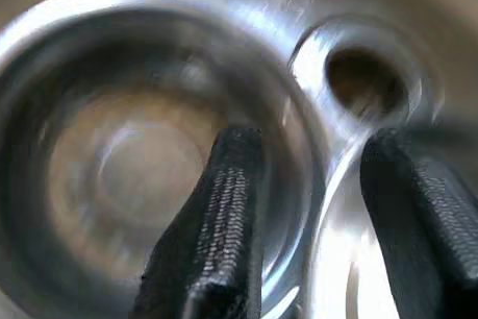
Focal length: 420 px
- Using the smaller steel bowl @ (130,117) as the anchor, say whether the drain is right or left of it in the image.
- right
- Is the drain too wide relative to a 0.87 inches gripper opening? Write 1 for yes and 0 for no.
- 1
